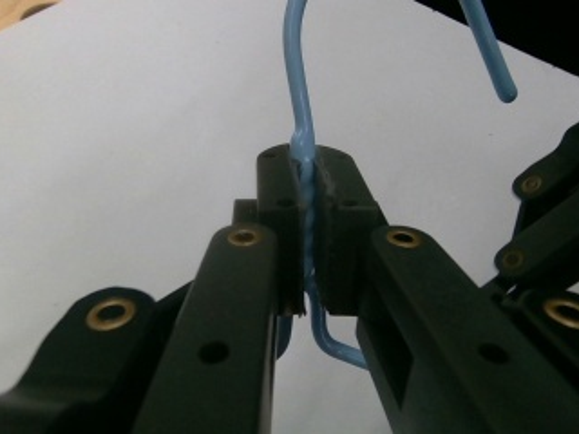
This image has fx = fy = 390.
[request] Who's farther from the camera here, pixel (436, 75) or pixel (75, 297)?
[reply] pixel (436, 75)
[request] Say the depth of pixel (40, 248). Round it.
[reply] 0.21m
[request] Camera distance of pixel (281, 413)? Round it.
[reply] 0.19m
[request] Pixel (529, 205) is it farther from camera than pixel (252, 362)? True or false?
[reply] true
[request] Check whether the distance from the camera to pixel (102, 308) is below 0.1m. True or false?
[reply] true
